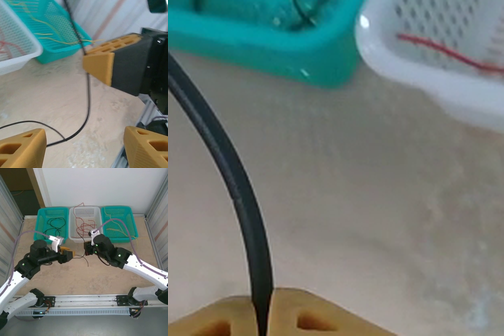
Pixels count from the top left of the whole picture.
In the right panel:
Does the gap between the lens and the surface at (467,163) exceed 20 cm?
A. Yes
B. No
A.
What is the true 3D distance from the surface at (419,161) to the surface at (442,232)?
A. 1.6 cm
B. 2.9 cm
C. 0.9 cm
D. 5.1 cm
D.
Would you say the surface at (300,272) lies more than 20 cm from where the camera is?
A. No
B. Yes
B.
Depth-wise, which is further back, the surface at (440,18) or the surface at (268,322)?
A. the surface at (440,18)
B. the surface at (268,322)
A.
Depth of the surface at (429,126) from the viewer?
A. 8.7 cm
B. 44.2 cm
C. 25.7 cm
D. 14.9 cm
B.
